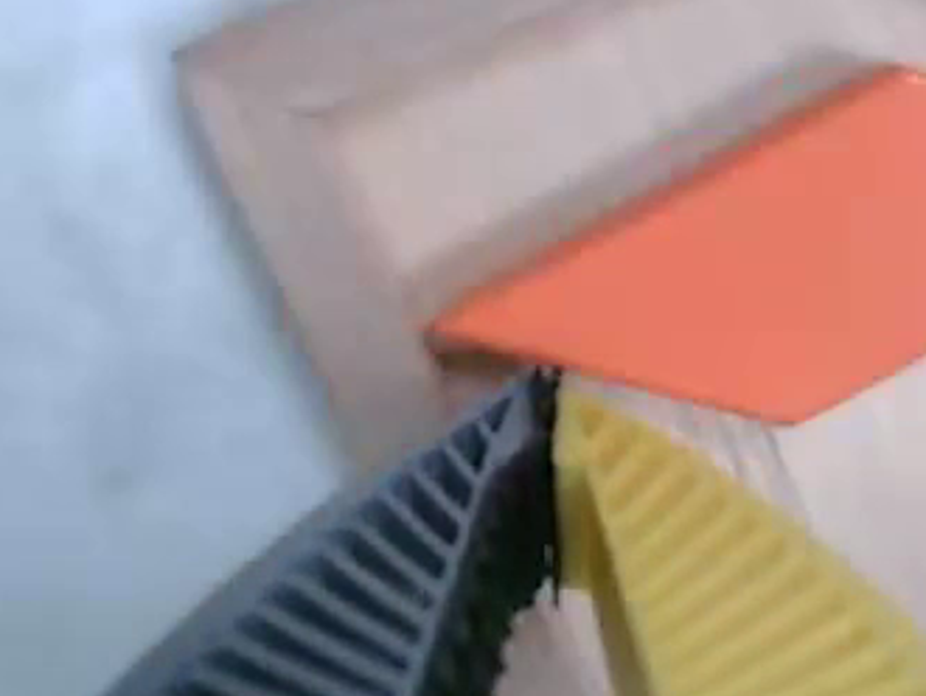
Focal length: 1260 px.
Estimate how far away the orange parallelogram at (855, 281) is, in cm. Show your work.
Real size ≈ 2.6 cm
Edge pixels: (771, 123), (902, 369)
Size in the image = sqrt((902 - 771)^2 + (369 - 123)^2) = 279 px
Depth = focal length * real size / size in the image = 1260 * 2.6 / 279 = 11.7 cm
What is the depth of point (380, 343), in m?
0.122
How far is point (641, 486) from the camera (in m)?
0.110
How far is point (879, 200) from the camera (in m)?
0.118
